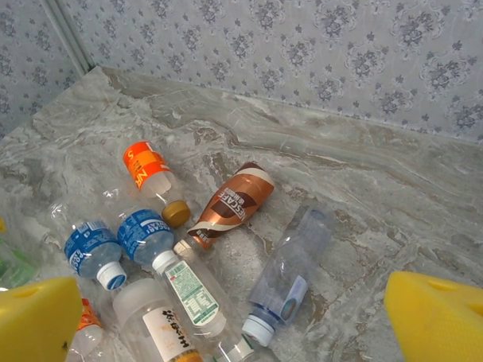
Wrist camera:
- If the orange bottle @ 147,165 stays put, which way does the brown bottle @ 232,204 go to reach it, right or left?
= left
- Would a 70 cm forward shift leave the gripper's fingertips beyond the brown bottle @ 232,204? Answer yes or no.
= Yes.
